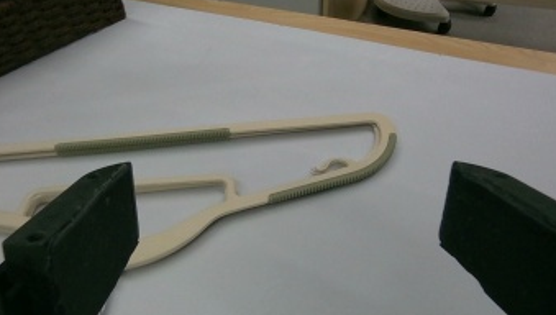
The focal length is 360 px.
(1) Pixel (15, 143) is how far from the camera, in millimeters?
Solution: 300
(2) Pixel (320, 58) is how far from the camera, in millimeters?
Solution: 400
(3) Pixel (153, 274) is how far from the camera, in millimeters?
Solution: 212
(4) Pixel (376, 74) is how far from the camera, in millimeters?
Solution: 370
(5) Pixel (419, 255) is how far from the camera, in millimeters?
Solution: 220
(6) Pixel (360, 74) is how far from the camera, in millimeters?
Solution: 371
